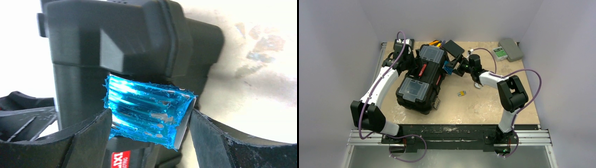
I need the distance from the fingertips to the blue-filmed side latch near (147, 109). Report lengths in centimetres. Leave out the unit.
1.5

